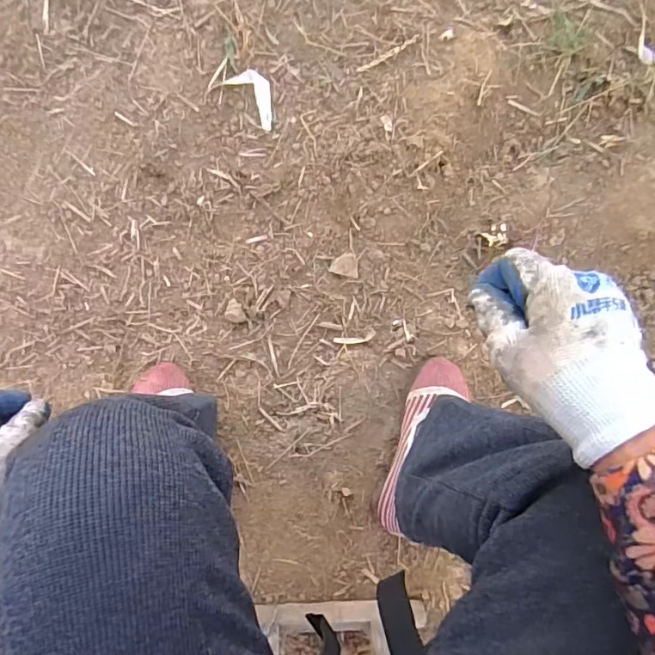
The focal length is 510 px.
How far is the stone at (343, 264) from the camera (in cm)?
70.6
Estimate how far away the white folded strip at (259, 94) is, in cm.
74.1
